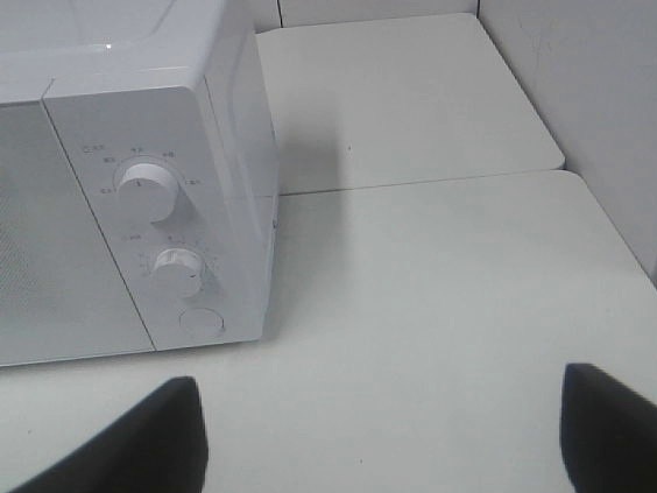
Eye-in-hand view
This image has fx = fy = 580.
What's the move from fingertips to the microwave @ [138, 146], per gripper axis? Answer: That's 14.7 centimeters to the left, 0.4 centimeters up and 28.4 centimeters forward.
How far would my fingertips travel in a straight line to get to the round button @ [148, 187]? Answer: I estimate 31.6 centimeters.
